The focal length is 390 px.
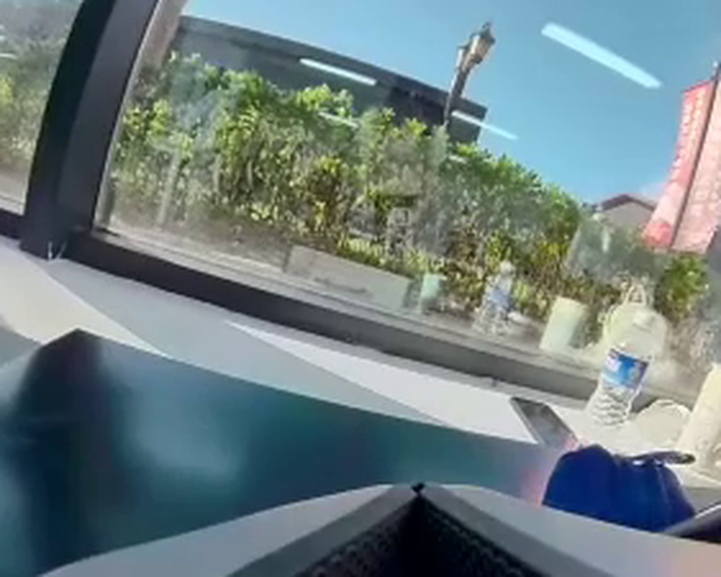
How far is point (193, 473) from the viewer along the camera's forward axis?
17.7 cm

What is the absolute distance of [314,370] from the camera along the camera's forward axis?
55.9cm

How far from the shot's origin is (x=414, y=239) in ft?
2.567

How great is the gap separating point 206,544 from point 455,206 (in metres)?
0.770

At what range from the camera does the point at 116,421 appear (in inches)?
7.51

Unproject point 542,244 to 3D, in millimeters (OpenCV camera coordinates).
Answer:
(399, -99, 795)

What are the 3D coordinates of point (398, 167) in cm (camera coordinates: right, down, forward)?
(7.3, -24.0, 75.1)

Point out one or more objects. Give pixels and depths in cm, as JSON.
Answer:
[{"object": "cloth", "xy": [627, 485], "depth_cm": 14.7}]

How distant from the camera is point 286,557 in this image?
0.213 ft

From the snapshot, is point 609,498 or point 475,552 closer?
point 475,552

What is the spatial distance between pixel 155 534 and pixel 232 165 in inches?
28.02

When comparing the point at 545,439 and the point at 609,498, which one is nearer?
the point at 609,498

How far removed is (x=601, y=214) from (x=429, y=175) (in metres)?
0.418

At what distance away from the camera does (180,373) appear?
259 millimetres

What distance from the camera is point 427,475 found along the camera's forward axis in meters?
0.226

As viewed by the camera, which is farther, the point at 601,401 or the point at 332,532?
the point at 601,401

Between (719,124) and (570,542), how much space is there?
1235mm

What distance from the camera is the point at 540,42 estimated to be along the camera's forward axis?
2.282 ft
